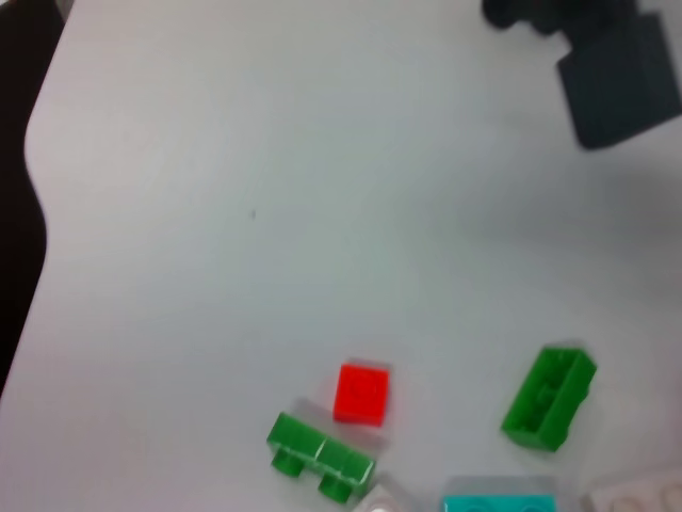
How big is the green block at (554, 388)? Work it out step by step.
Physical size ≈ 3.3 cm
Opposite edges: (526, 446), (574, 349)
Size in pixels = √((574 − 526)² + (446 − 349)²) = 108 px
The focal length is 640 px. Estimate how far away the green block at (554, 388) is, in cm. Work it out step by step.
Depth = focal length × physical size / size in pixels = 640 × 3.3 / 108 = 19.6 cm
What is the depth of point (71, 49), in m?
0.274
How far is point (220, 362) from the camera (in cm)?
21.3
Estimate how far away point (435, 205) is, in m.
0.241
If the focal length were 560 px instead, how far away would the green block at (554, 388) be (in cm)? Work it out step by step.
Depth = focal length × physical size / size in pixels = 560 × 3.3 / 108 = 17.1 cm
